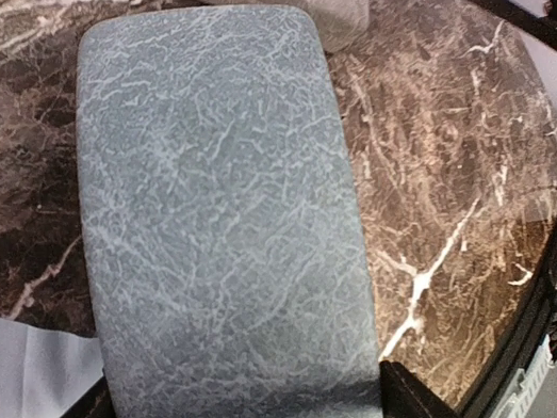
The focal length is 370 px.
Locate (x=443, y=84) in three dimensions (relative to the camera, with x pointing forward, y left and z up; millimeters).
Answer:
(267, -136, 99)

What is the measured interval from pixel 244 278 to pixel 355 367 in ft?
0.107

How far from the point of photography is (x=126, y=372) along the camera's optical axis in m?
0.065

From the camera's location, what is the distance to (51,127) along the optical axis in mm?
132

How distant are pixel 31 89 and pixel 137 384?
0.444ft

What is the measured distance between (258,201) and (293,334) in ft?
0.095

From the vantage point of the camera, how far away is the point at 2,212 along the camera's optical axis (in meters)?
0.119

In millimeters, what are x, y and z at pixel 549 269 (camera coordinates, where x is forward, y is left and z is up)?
(319, -293, -67)

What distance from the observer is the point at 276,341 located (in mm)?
73

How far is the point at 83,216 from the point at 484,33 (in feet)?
1.395

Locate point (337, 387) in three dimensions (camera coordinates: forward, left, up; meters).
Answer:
(0.074, -0.013, -0.040)

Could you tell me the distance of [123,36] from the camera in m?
0.075

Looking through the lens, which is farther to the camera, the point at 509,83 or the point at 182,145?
the point at 509,83

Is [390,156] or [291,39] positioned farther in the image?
[390,156]

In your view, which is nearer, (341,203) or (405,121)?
(341,203)

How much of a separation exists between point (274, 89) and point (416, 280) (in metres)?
0.180

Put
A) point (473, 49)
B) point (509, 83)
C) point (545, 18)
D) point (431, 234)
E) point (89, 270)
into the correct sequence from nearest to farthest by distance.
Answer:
1. point (89, 270)
2. point (545, 18)
3. point (431, 234)
4. point (473, 49)
5. point (509, 83)

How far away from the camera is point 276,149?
0.259 feet

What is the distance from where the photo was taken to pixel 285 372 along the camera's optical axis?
0.072 meters

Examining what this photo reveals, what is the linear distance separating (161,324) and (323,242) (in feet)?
0.124

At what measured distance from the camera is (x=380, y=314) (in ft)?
0.665

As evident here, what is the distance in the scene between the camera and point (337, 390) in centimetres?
7.4

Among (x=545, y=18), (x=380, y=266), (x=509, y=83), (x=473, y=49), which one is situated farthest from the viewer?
(x=509, y=83)
